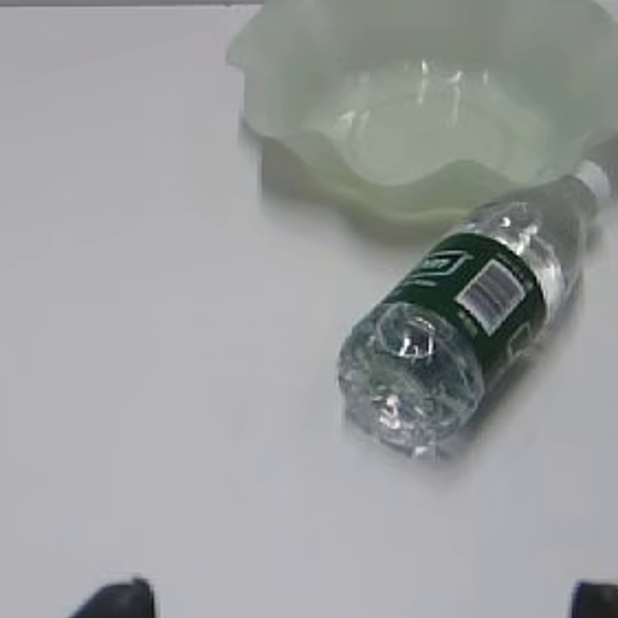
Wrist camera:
To fit around the bottle at (418, 363), the fingers should spread fifty-seven millimetres.
The camera sees the bottle at (418, 363) at a depth of four hundred nineteen millimetres.
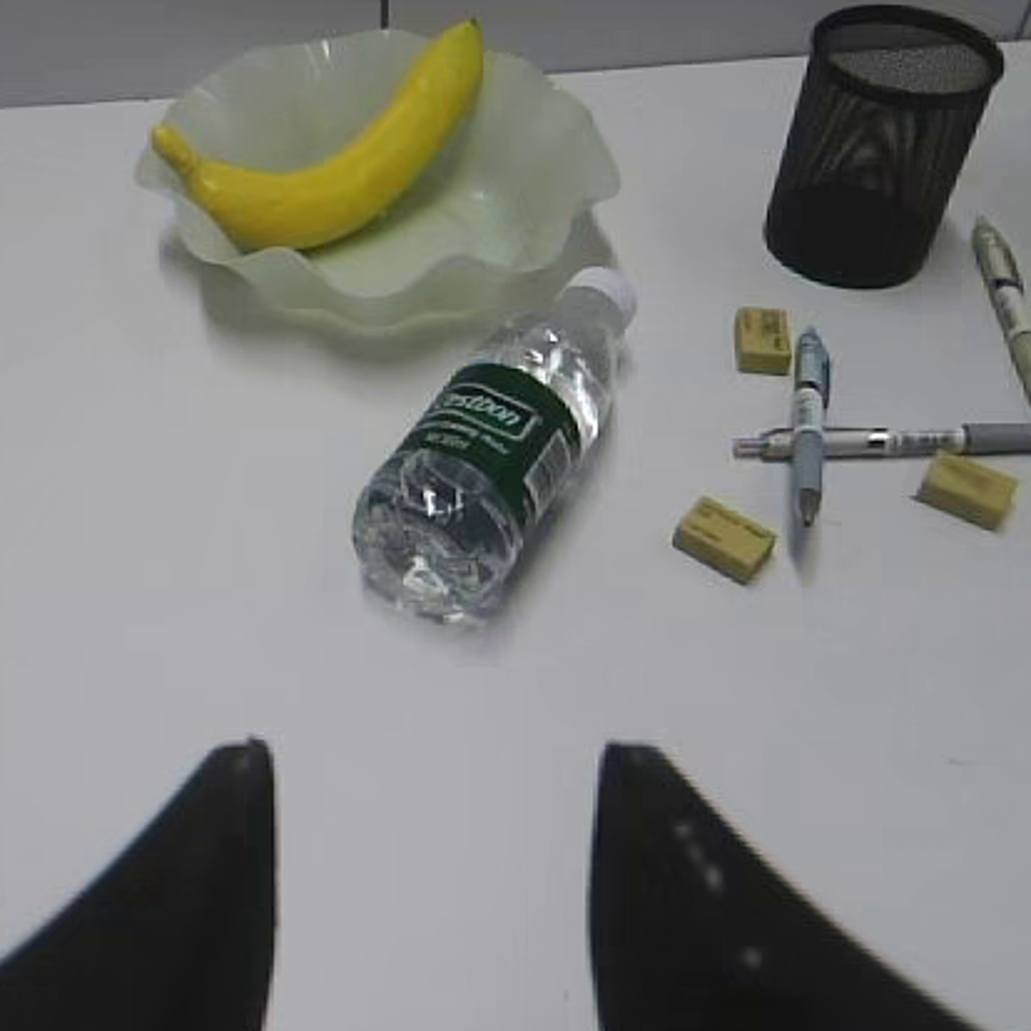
The camera sees the blue-capped pen at (810, 399) at a depth of five hundred millimetres.
